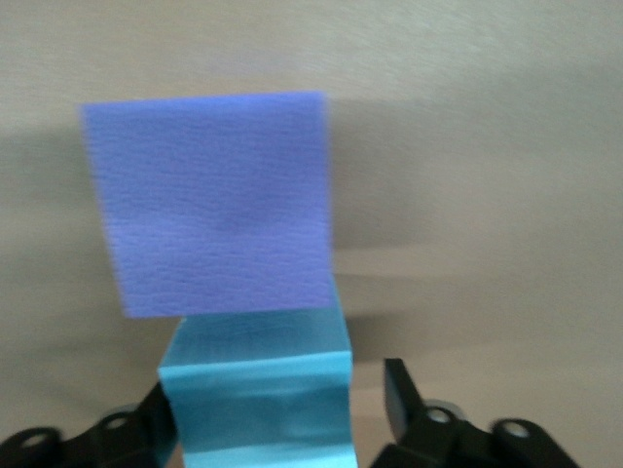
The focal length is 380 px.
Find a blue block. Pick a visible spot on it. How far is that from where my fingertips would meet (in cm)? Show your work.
Where the fingertips would meet: pixel (289, 372), depth ≈ 16.4 cm
Blue block: pixel (256, 384), depth ≈ 11.5 cm
Forward = object depth - fingertip depth = 11.5 - 16.4 = -4.9 cm
Right of the fingertips ≈ -0.7 cm
Down from the fingertips ≈ -1.4 cm
Total distance = √(forward² + right² + down²) = √((-4.9)² + (-0.7)² + (-1.4)²) = 5.1 cm
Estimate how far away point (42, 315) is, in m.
0.177
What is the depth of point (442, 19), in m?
0.141
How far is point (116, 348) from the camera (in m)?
0.184
